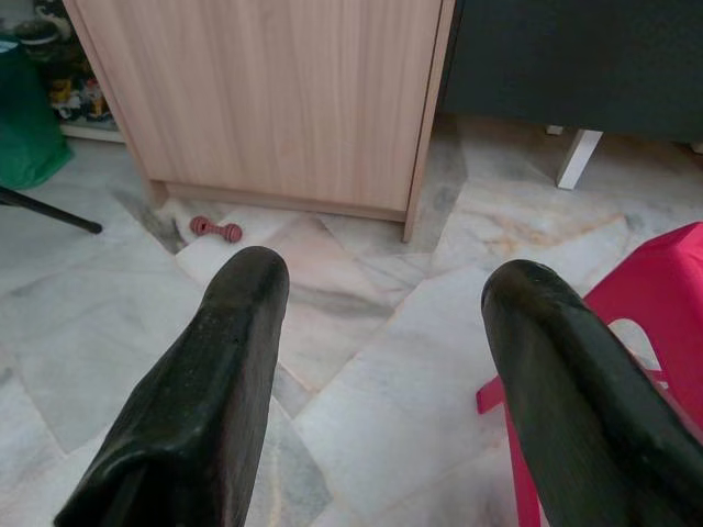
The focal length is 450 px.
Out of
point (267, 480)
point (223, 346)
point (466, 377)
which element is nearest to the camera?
point (223, 346)

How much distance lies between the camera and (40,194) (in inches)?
39.17

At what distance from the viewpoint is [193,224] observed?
923mm

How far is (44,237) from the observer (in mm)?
917

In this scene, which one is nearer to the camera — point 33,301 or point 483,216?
point 33,301

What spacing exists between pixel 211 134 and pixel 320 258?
311 millimetres

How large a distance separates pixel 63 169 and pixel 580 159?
120.2cm

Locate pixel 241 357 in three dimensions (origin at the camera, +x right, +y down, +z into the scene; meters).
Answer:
(-0.016, 0.014, 0.065)

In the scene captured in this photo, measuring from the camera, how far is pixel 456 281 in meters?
0.89

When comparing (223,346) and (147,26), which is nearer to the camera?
(223,346)

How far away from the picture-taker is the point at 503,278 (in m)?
0.10

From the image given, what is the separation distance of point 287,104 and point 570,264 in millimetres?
647

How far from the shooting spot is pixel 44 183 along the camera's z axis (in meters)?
1.02

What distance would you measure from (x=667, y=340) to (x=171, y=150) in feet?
2.71

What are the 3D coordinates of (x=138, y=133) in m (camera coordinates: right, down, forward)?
(-0.403, -0.240, 0.834)

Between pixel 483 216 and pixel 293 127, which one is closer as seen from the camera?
pixel 293 127

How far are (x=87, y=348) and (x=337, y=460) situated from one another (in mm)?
473

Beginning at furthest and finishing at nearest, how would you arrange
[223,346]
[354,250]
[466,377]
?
[354,250] > [466,377] > [223,346]

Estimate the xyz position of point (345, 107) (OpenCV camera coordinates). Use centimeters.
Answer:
(-1.5, -25.3, 73.1)

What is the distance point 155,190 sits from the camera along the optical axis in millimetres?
951

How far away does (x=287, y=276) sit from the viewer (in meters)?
0.11

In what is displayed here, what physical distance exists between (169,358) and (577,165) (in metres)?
1.12

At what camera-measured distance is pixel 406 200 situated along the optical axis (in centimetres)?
86.0
